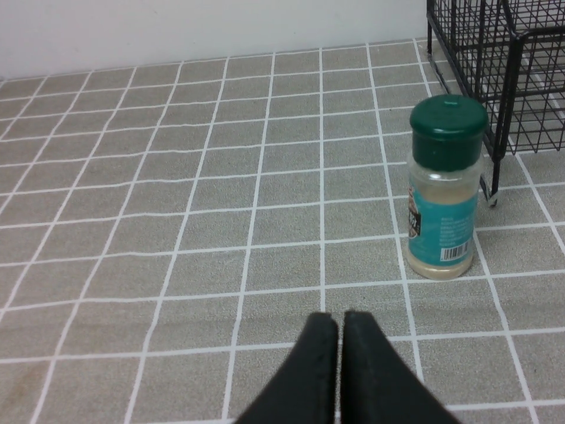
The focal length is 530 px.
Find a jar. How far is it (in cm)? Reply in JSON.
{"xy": [449, 116], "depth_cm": 25.5}
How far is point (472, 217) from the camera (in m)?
0.291
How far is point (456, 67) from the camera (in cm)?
42.9
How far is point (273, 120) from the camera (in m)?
0.461
